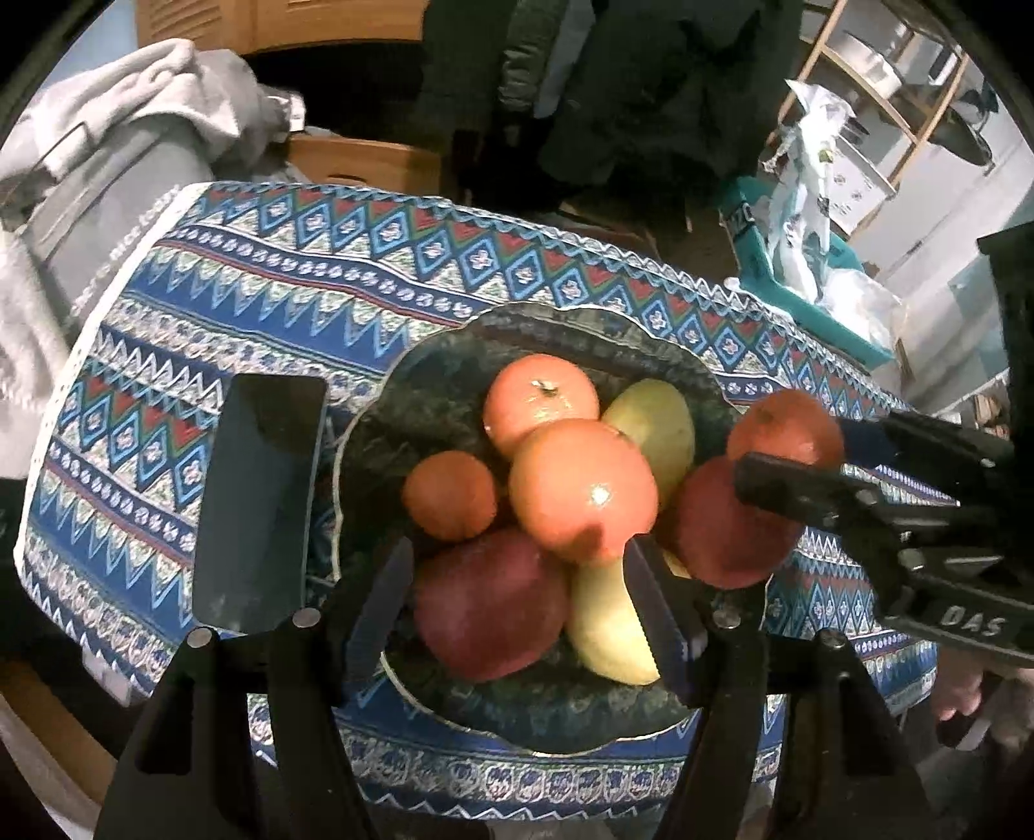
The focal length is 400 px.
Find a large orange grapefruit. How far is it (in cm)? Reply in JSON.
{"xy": [540, 389], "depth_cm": 20.1}
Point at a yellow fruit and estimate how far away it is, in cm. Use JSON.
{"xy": [651, 412], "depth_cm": 20.2}
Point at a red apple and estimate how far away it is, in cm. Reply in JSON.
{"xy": [490, 610], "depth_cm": 14.8}
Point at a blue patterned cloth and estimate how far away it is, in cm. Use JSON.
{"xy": [260, 278], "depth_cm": 23.2}
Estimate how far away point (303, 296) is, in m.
0.24
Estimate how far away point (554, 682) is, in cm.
18.9
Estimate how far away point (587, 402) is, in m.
0.21
